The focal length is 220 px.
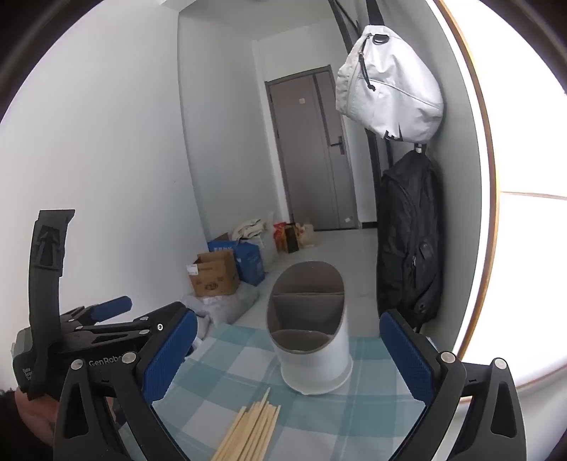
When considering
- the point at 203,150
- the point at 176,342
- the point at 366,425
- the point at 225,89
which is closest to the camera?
the point at 176,342

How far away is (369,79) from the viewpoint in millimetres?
296

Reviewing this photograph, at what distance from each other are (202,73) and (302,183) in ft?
5.53

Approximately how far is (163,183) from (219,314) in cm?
81.7

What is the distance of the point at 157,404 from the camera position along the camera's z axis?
0.25 meters

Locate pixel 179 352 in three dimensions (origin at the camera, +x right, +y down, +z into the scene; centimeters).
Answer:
(-4.9, 4.7, 8.1)

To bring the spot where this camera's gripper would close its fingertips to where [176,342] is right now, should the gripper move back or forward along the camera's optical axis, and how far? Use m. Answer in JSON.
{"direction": "back", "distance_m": 0.050}

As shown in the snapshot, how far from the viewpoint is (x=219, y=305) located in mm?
1134

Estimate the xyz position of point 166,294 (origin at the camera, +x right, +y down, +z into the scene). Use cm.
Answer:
(-71.3, 27.7, 109.7)

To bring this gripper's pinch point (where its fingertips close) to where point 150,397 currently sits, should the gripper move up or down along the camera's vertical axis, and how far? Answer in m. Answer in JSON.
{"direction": "down", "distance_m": 0.017}

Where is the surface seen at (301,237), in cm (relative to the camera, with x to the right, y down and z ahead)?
(11.0, -8.4, 213.5)

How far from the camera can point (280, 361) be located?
10.99 inches

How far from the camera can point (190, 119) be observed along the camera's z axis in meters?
1.27

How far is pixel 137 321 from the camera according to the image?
11.8 centimetres

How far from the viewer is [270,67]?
2067 mm

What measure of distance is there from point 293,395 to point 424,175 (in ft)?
1.60

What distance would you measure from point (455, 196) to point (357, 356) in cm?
34.5

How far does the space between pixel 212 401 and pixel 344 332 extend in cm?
24.0

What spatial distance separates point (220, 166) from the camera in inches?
64.41

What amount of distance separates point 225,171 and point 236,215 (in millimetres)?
391

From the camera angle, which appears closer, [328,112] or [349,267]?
[349,267]

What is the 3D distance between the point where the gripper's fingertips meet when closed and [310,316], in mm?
182

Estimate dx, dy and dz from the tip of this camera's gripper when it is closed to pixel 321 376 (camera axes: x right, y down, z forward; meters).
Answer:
(0.041, 0.140, 0.128)

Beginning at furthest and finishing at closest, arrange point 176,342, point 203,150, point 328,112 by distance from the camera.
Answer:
point 328,112 > point 203,150 > point 176,342

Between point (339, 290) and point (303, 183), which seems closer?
point (339, 290)

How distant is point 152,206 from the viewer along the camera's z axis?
103.3cm
